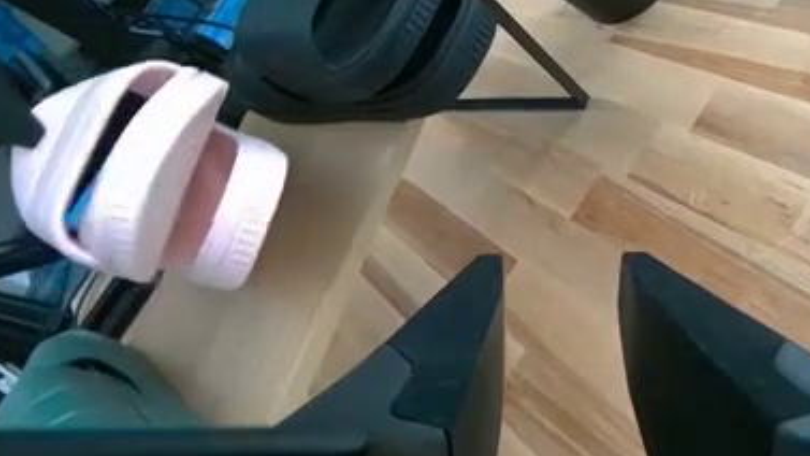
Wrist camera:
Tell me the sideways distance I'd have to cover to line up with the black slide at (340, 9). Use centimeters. left 9.1
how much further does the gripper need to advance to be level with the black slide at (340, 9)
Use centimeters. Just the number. 25.4
